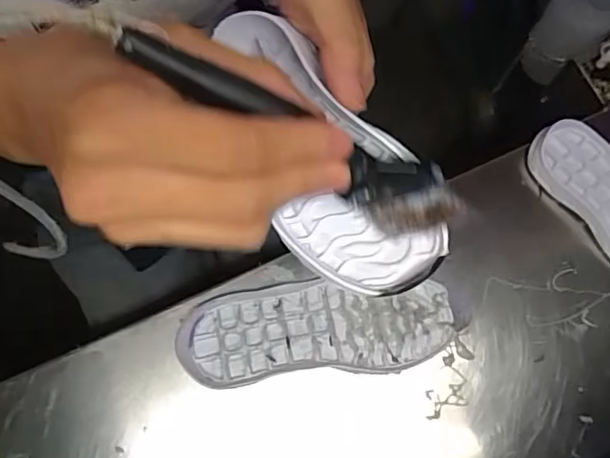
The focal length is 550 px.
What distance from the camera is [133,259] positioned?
1.771ft

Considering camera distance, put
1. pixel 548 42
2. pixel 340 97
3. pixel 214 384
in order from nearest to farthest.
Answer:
1. pixel 340 97
2. pixel 214 384
3. pixel 548 42

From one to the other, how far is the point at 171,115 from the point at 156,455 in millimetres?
332

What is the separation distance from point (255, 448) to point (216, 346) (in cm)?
8.5

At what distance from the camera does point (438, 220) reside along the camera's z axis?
236 mm

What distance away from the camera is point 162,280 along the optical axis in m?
0.59

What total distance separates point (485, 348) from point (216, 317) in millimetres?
216

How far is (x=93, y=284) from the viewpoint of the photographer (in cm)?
60.3

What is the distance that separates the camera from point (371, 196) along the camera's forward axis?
23.8 centimetres

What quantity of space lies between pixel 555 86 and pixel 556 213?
8.06 inches

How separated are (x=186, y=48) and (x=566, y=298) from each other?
389 mm

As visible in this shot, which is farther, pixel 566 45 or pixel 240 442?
pixel 566 45

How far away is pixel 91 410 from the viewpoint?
1.408 feet

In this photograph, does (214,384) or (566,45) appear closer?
(214,384)

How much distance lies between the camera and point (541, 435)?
435 millimetres

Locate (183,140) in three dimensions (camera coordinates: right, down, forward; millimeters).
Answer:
(-38, -28, 174)

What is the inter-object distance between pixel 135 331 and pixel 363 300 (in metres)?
0.18

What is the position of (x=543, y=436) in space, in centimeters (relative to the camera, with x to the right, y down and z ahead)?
(18.6, 16.1, 43.5)

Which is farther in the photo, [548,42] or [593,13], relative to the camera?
[548,42]

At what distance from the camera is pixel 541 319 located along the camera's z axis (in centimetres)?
45.5

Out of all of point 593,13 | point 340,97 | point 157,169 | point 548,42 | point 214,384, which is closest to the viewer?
point 157,169

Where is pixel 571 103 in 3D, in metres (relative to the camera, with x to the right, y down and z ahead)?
(0.278, -0.131, 0.582)

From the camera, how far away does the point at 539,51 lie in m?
0.63
